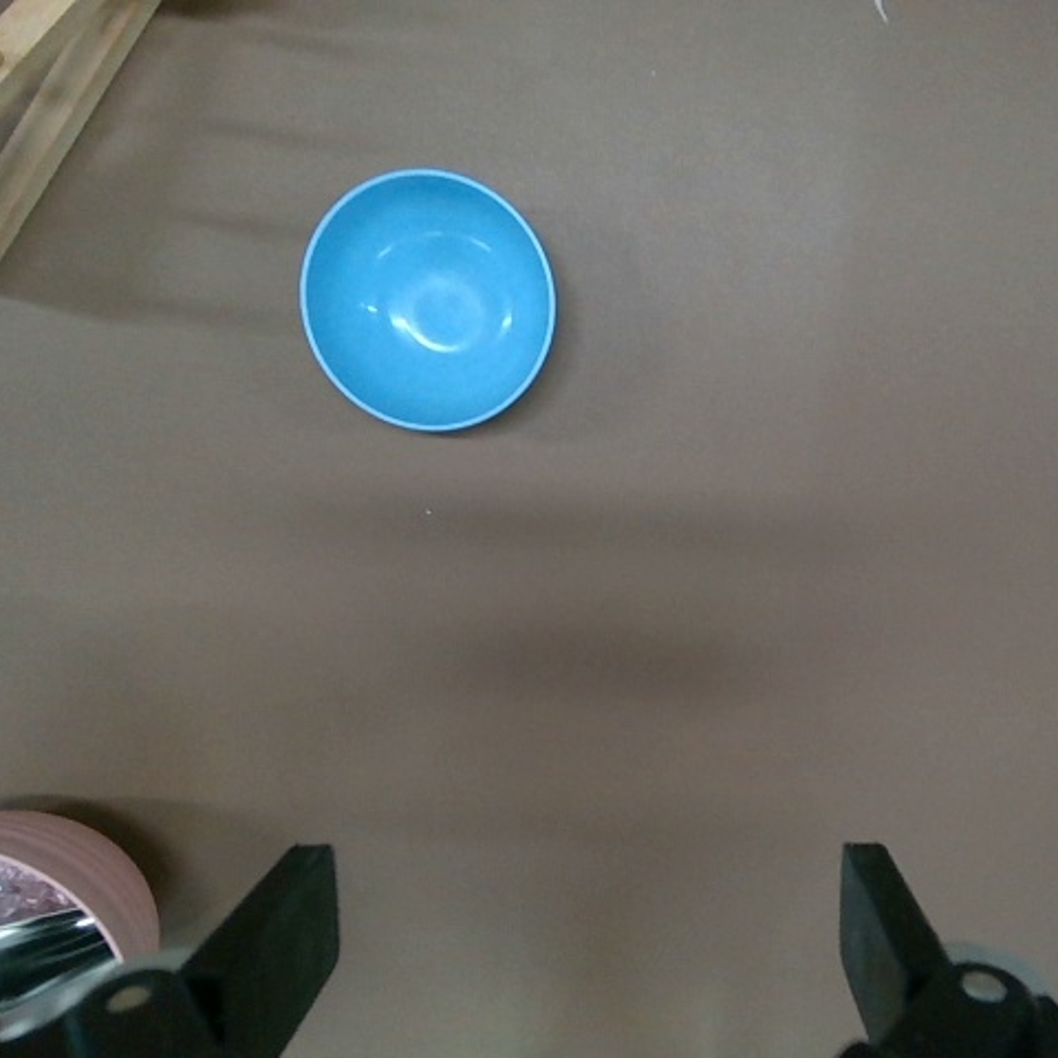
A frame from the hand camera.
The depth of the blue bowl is 48.9 cm.
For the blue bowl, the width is 13.5 cm.
